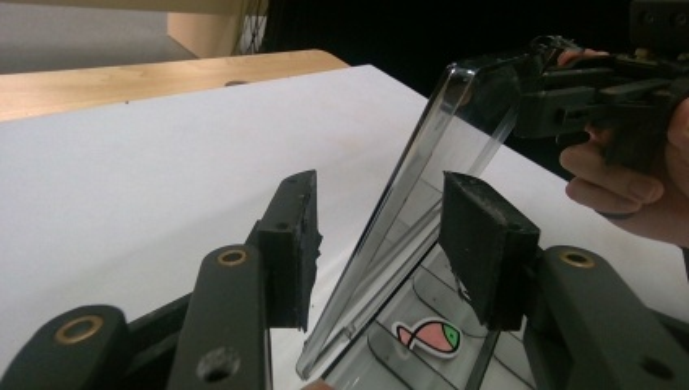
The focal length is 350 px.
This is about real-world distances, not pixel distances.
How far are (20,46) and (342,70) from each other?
166.7 centimetres

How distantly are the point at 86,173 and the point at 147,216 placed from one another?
56mm

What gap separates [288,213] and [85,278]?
0.16m

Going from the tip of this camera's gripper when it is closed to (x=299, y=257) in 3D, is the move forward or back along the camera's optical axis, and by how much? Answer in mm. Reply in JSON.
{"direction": "back", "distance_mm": 33}

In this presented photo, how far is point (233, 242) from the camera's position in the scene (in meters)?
0.23

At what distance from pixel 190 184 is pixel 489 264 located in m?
0.23

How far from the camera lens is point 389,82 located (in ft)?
1.84

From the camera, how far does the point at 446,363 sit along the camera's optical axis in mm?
211

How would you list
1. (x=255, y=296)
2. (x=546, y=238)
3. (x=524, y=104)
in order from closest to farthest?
(x=255, y=296)
(x=524, y=104)
(x=546, y=238)

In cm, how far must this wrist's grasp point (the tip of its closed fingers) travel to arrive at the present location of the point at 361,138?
28.6

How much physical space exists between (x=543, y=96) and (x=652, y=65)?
0.298 feet

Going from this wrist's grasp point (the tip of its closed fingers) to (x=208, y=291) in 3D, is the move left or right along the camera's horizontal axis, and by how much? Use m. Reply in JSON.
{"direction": "left", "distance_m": 0.034}

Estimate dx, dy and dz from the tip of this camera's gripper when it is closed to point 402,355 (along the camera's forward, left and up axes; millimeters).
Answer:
(94, -24, -92)

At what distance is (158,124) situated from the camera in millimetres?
295

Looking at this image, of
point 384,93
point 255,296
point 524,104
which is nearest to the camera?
point 255,296

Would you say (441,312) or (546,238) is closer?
(441,312)

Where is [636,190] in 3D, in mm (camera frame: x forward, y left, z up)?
(225, -187, 3)

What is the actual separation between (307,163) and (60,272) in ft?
0.64

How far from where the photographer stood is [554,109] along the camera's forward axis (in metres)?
0.18

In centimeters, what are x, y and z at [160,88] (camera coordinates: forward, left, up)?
(37.3, 19.6, 11.4)

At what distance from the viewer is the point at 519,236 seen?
7.3cm

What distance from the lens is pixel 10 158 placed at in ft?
0.73

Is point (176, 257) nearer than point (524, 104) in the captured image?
No

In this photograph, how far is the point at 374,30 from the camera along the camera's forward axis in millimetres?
1021

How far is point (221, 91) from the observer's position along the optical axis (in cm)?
36.9

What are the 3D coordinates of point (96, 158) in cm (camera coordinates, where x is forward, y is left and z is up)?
(24.6, 17.4, 2.6)

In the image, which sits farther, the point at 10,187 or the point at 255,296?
the point at 10,187
